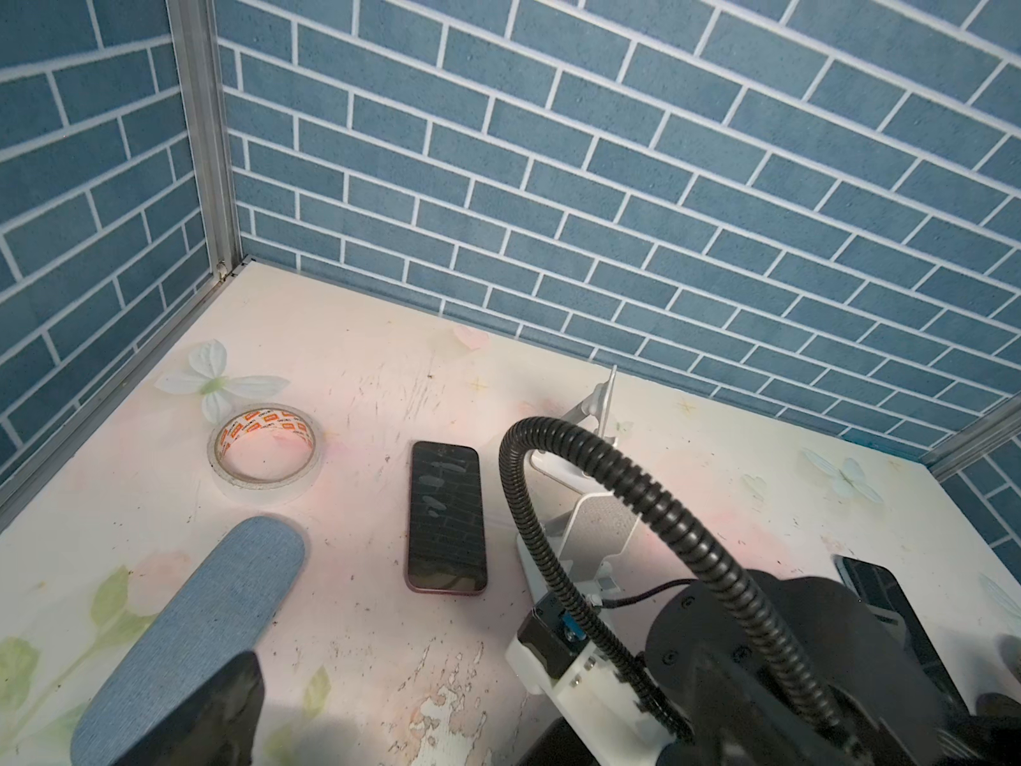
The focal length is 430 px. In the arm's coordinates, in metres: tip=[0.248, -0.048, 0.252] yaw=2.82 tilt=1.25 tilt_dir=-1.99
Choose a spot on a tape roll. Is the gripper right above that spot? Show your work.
Tape roll: at (266, 457)
Where the gripper would land: below the picture
Error right in the picture ≈ -0.121 m
Error up in the picture ≈ 0.231 m
Picture right, in the arm's axes = (cos(yaw), sin(yaw)) = (cos(2.82), sin(2.82)) = (-0.949, 0.316)
Picture up, in the arm's axes = (-sin(yaw), cos(yaw)) = (-0.316, -0.949)
Move = error right · picture right + error up · picture up = -0.121 · (-0.949, 0.316) + 0.231 · (-0.316, -0.949) = (0.042, -0.257) m
New position = tip + move = (0.248, -0.048) + (0.042, -0.257) = (0.290, -0.305) m
Length of the move = √(0.042² + (-0.257)²) = 0.260 m
Lined up (within 0.02 m)? 0.260 ≥ 0.02, so no
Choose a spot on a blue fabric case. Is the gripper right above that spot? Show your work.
Blue fabric case: at (207, 616)
Where the gripper would land: below the picture
Error right in the picture ≈ -0.111 m
Error up in the picture ≈ 0.083 m
Picture right, in the arm's axes = (cos(yaw), sin(yaw)) = (cos(2.82), sin(2.82)) = (-0.949, 0.316)
Picture up, in the arm's axes = (-sin(yaw), cos(yaw)) = (-0.316, -0.949)
Move = error right · picture right + error up · picture up = -0.111 · (-0.949, 0.316) + 0.083 · (-0.316, -0.949) = (0.079, -0.114) m
New position = tip + move = (0.248, -0.048) + (0.079, -0.114) = (0.327, -0.162) m
Length of the move = √(0.079² + (-0.114)²) = 0.139 m
Lined up (within 0.02 m)? 0.139 ≥ 0.02, so no
